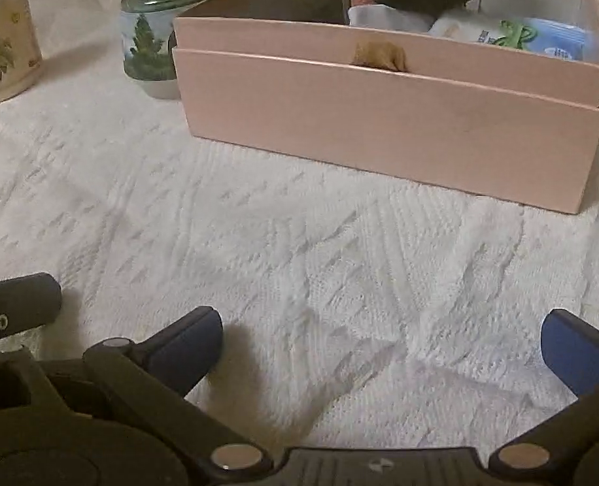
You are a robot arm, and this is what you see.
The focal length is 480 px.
How far into the scene is the surface at [261, 383], counting from the camera, in inches? Answer in JSON.
Answer:
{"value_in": 5.3}
How far away does the surface at [247, 265] sit from the point where this was shot, in inches? Answer in JSON.
Answer:
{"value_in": 6.6}
Which is the more distant of the surface at [401, 35] and the surface at [86, 233]? Answer in JSON.
Answer:
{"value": "surface at [86, 233]"}
closest to cam between the surface at [197, 85] and the surface at [365, 319]? Answer in JSON.
Answer:
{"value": "surface at [365, 319]"}
